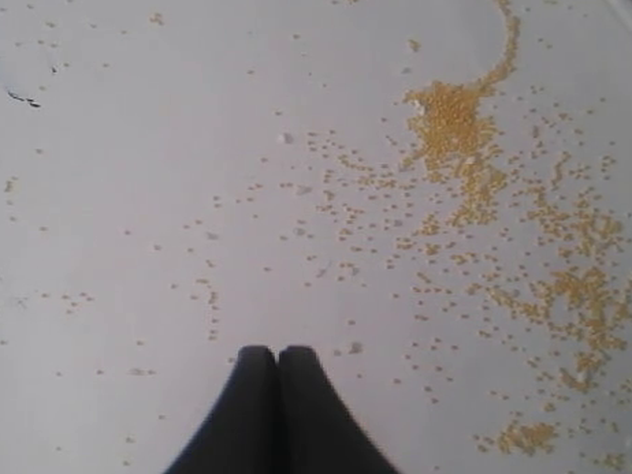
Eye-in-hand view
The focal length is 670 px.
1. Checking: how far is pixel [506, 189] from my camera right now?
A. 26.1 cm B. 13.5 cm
A
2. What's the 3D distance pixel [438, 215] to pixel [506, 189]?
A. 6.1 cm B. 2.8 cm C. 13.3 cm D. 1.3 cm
B
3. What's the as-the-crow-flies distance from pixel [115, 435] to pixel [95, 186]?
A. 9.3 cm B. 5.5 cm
A
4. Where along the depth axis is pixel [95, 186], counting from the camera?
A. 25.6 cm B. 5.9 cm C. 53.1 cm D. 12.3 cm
A
